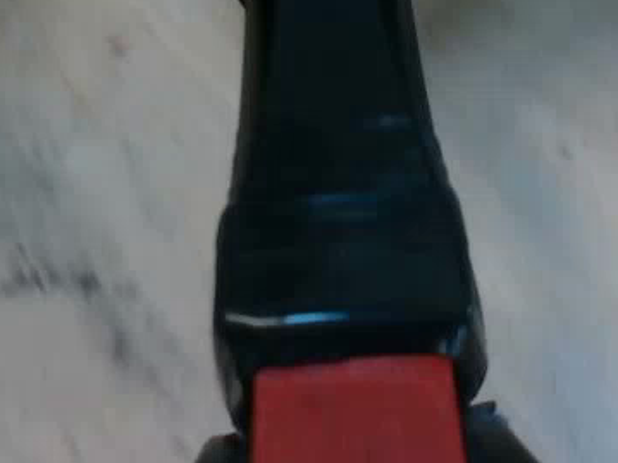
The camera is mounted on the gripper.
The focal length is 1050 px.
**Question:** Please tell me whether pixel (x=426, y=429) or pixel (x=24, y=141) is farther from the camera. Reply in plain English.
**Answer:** It would be pixel (x=24, y=141).

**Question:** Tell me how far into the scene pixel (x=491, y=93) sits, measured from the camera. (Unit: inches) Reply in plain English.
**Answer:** Its depth is about 9.4 inches.

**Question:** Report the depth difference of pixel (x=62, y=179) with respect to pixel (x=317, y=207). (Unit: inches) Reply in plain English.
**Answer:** I'd say 5.0 inches.

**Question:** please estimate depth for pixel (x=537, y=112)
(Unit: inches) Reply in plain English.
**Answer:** Depth: 9.2 inches.

